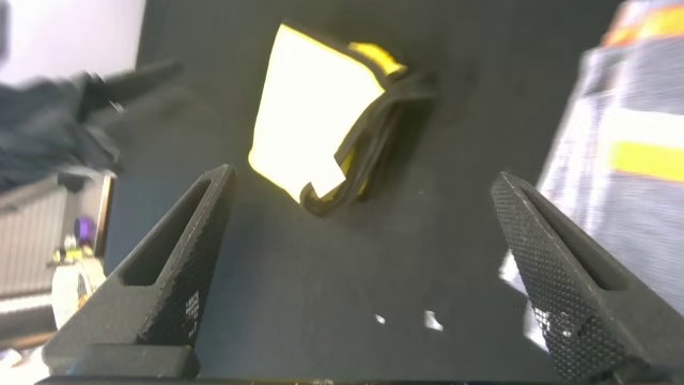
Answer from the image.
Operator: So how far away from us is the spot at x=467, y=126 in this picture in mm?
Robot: 269mm.
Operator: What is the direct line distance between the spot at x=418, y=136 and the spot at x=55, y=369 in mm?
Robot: 271mm.
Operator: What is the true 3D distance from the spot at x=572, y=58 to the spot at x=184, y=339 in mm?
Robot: 274mm.
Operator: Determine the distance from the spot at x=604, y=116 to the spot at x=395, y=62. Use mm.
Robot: 168mm.
